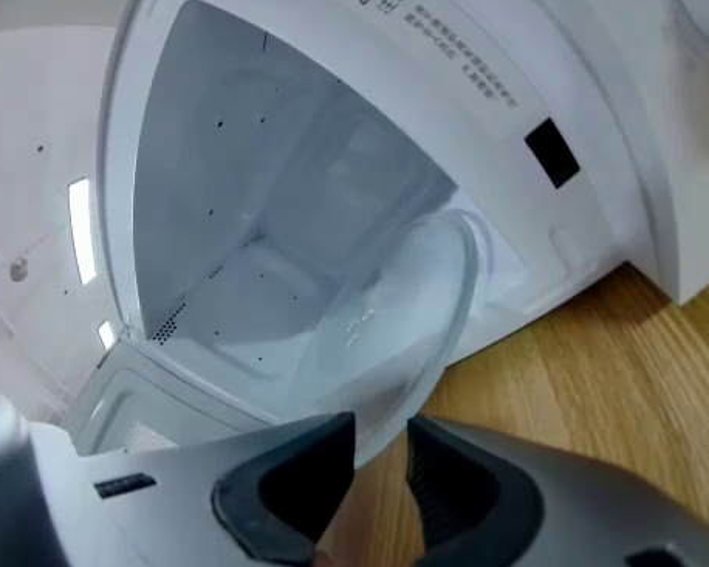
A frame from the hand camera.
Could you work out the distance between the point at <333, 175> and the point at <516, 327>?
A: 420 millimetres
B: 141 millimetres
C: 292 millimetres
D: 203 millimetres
C
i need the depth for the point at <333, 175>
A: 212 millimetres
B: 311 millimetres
B
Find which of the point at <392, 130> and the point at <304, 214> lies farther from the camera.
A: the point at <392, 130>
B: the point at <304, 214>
B
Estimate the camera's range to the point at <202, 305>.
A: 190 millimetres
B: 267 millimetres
B
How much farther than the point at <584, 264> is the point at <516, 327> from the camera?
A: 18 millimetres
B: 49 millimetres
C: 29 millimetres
C
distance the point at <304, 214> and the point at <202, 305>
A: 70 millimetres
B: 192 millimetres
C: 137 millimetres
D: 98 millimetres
B
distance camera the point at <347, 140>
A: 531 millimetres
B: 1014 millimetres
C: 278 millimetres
C
